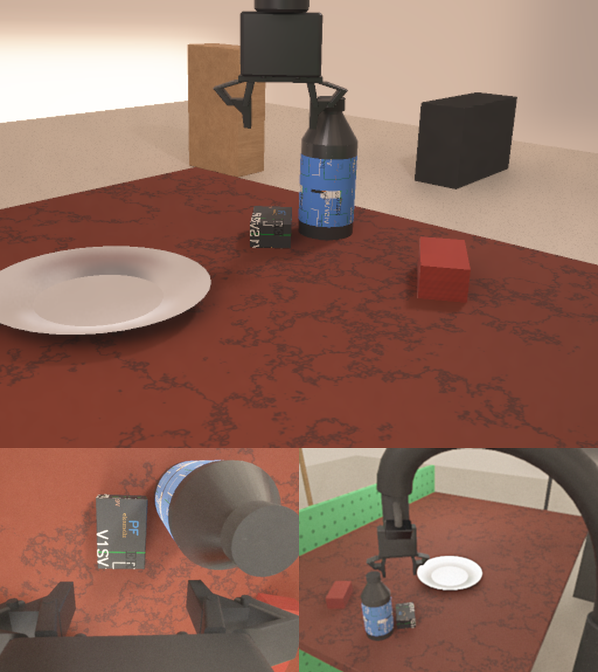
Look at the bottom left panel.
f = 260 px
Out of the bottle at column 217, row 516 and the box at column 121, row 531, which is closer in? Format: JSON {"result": "bottle"}
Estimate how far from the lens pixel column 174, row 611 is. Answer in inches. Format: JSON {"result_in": 11.5}
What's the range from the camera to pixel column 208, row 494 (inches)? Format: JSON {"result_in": 5.1}
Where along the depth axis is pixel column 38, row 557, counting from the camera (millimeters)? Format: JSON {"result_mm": 256}
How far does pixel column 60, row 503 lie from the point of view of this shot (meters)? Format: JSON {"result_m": 0.240}
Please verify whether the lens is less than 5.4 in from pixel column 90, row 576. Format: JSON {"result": false}
